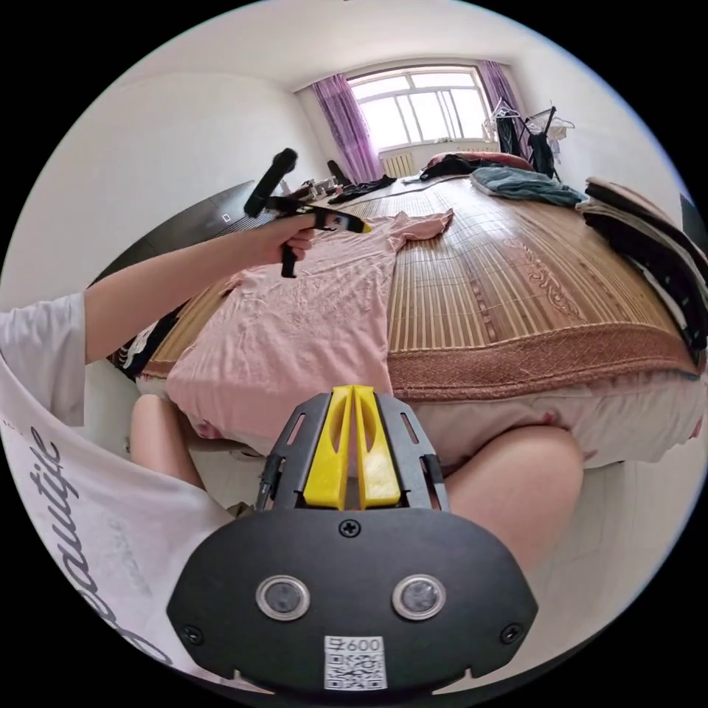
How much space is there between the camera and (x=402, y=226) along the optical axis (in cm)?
54.0

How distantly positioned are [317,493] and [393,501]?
24 millimetres

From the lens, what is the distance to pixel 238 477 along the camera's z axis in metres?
0.890

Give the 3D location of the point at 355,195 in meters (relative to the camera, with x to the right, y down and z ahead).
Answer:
(0.011, -1.112, 1.118)

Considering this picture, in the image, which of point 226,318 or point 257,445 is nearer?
point 257,445

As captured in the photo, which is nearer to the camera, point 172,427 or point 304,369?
point 304,369

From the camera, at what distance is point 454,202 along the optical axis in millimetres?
538

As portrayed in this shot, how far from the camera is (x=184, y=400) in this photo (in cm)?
43.1

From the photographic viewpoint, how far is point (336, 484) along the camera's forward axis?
6.0cm

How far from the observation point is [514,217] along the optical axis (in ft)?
1.091

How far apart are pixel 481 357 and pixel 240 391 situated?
36.8 cm

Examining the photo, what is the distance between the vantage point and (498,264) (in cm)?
26.9

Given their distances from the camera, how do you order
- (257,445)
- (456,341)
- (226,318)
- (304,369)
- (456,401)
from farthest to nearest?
(226,318) > (257,445) > (304,369) > (456,341) > (456,401)

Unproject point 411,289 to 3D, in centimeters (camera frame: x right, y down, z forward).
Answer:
(9.6, -12.4, 33.1)

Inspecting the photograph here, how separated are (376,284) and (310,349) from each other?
17.3cm

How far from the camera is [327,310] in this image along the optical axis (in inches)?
14.79

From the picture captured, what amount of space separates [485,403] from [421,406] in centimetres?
6.6

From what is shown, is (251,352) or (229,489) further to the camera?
(229,489)

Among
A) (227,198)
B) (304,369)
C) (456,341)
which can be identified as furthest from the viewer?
(227,198)

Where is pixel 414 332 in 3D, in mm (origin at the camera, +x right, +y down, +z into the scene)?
(80, -39, 267)

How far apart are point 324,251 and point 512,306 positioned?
559 millimetres

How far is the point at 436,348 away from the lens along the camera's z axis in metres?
0.236

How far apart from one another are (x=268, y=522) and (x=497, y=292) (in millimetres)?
332
